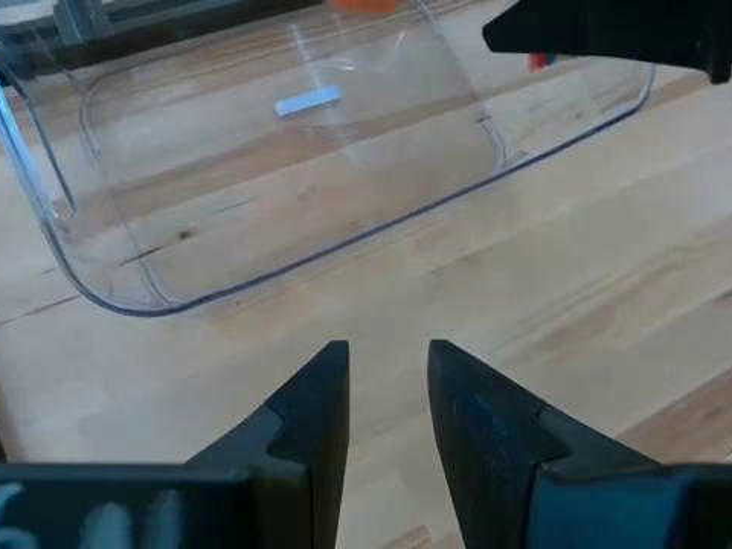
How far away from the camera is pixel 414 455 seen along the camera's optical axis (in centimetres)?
27.2

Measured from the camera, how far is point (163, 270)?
0.861ft

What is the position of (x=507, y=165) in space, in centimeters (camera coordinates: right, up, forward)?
(9.0, 7.0, 32.1)

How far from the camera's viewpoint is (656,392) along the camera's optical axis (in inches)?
12.29

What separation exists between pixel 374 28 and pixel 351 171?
0.330 feet

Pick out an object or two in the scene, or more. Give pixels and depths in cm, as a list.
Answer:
- basket (317, 170): 29.2 cm

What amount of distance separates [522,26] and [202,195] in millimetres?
181

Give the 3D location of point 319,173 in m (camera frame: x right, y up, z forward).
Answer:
(-0.028, 0.060, 0.292)

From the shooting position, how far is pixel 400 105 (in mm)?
312

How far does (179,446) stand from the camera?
24.7 cm

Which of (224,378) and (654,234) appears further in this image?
(654,234)

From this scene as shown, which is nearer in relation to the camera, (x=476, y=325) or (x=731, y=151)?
(x=476, y=325)

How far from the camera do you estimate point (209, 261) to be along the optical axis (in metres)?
0.27

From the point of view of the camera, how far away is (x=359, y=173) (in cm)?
29.8

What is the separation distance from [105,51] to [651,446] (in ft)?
1.30

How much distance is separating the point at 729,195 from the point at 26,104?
17.90 inches

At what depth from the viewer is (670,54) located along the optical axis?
17.1 cm

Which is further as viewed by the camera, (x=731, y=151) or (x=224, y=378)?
(x=731, y=151)
